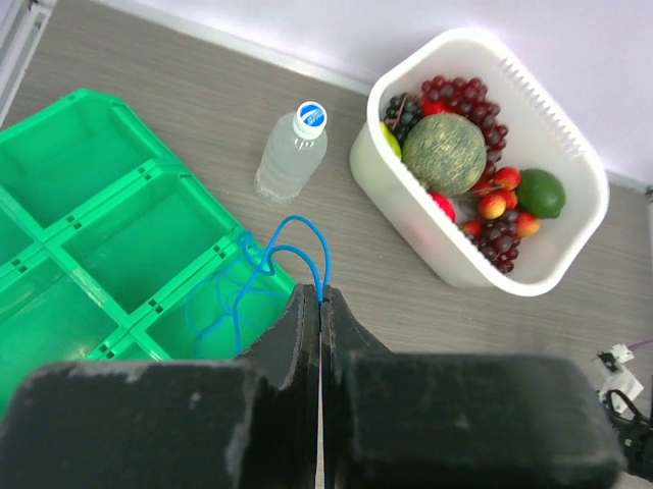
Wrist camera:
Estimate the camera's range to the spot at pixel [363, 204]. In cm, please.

61.4 cm

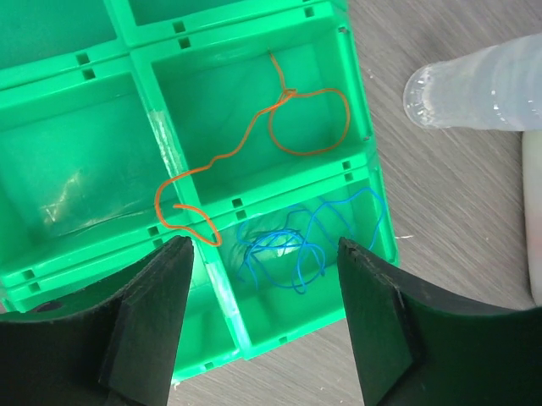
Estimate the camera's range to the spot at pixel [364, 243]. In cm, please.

34.5 cm

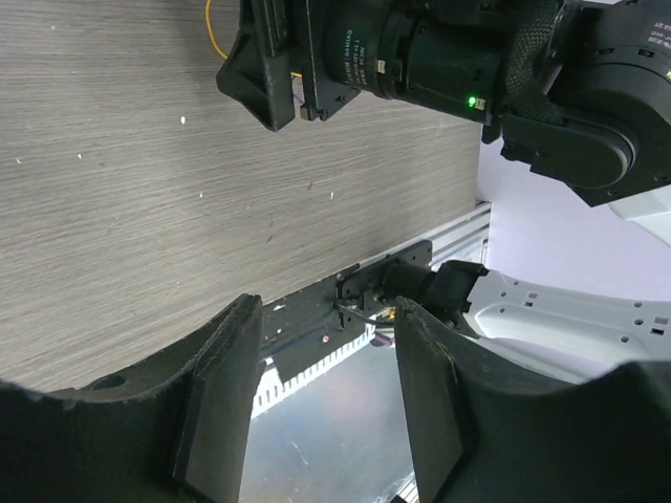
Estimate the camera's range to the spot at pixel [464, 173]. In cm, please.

66.9 cm

